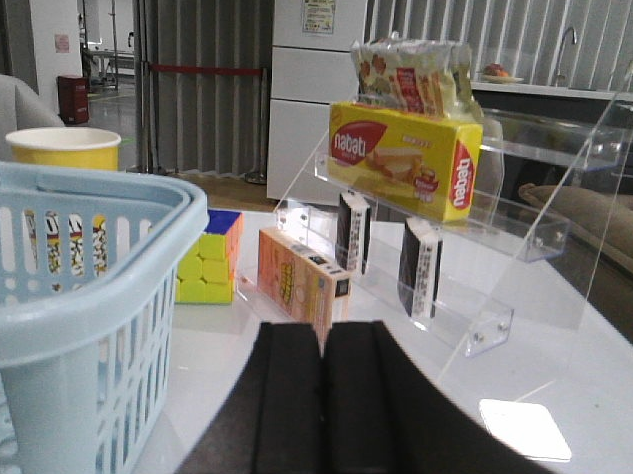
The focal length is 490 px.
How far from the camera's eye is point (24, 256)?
40.4 centimetres

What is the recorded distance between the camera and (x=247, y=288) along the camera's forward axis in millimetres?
608

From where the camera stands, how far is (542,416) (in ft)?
1.471

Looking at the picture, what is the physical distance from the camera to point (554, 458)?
1.316 ft

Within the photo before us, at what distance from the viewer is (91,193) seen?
1.282 feet

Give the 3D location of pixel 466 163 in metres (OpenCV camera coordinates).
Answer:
(0.140, -0.069, 0.461)

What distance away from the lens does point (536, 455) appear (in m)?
0.403

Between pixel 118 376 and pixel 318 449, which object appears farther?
pixel 118 376

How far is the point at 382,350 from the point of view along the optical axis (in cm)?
10.2

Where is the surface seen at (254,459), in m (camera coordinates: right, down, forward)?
(-0.009, 0.032, 0.072)

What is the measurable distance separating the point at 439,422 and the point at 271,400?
28 millimetres

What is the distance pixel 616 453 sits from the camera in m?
0.412

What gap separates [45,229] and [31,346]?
0.233m

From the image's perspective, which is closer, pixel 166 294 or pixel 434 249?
pixel 166 294

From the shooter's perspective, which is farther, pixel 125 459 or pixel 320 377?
pixel 125 459

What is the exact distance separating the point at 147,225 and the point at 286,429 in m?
0.349

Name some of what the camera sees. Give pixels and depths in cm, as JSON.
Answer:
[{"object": "tissue", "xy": [353, 232], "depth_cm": 49.9}, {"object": "cube", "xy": [208, 259], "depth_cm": 56.3}, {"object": "nabati box", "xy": [401, 158], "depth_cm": 50.2}, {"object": "orange box", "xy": [297, 282], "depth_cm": 53.2}]

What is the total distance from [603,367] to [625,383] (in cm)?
2.8
